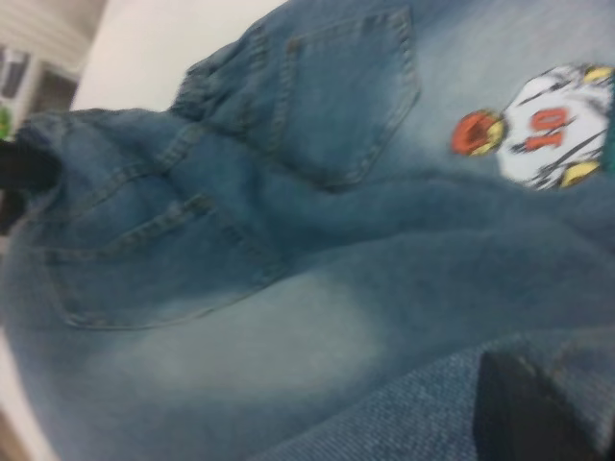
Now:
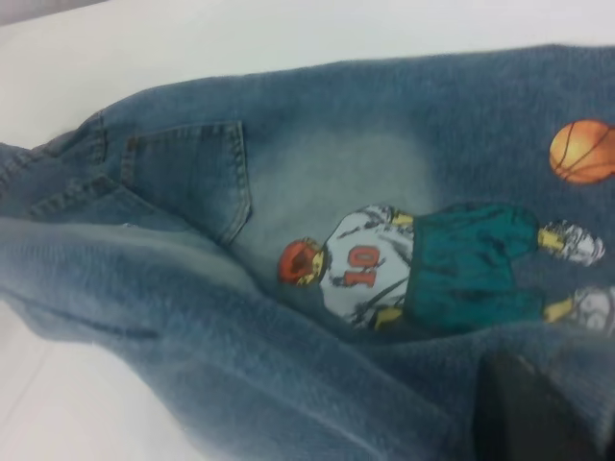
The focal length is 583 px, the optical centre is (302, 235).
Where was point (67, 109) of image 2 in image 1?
[220, 31]
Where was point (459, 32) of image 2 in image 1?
out of view
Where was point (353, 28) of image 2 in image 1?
out of view
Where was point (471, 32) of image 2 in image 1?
out of view
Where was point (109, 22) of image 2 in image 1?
out of view
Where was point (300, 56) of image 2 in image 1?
out of view
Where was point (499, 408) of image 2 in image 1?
on the gripper
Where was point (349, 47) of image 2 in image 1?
out of view
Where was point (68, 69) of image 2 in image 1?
out of view
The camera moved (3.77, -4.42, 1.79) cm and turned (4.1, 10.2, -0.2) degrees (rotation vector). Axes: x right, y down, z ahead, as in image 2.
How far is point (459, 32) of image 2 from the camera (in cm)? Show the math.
Same point in image 1: out of view, so can't triangulate
Depth by eye ≈ 33.5 cm
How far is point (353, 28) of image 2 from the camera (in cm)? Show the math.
Same point in image 1: out of view, so can't triangulate
Depth by eye ≈ 38.6 cm
